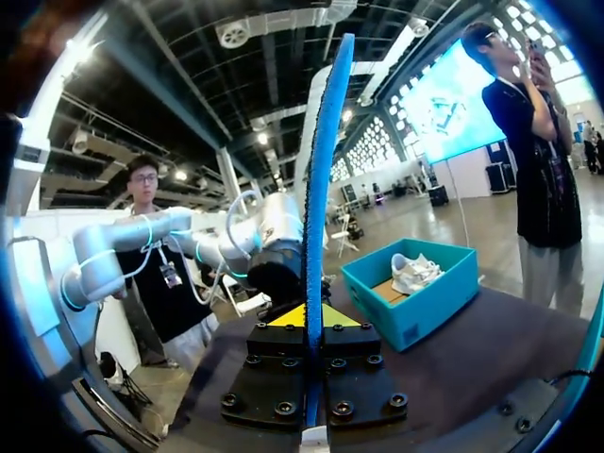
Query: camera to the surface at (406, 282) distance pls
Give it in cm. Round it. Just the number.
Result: 57
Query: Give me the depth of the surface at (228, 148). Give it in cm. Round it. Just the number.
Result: 631
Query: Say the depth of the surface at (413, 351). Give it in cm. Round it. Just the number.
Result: 36
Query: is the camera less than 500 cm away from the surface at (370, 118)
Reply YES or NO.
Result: NO
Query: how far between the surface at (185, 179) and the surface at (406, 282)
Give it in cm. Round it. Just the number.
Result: 820
